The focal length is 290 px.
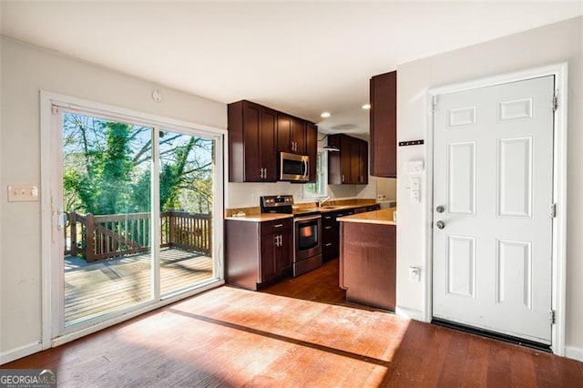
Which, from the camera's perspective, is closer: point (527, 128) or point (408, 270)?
point (527, 128)

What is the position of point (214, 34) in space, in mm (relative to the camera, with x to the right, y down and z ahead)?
(-583, -1210, 2213)

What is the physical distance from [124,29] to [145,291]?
2557 millimetres

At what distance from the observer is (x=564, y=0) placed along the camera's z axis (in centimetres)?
187

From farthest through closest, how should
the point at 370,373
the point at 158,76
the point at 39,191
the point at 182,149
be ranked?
the point at 182,149, the point at 158,76, the point at 39,191, the point at 370,373

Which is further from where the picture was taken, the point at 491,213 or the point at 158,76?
the point at 158,76

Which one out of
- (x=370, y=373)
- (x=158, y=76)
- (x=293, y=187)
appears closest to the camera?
(x=370, y=373)

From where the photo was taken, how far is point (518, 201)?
230 cm

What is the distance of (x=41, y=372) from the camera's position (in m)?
2.08

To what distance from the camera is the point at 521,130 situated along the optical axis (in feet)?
7.47

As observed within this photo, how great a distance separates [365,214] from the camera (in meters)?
3.72

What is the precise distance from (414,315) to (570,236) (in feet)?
4.50

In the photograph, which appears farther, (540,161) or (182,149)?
(182,149)

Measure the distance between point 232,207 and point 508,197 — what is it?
3149mm

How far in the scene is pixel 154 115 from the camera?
3168 mm

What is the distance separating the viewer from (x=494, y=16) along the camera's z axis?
2041 millimetres

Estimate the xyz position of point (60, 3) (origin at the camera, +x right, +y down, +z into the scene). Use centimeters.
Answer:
(-146, -120, 184)

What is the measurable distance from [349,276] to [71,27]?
3282mm

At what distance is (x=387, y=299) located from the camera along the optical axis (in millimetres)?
3012

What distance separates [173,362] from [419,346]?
1898 millimetres

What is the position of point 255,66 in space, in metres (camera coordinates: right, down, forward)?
(-0.35, -1.23, 2.82)

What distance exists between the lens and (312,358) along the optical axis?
2.18 metres

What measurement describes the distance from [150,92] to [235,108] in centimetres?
112
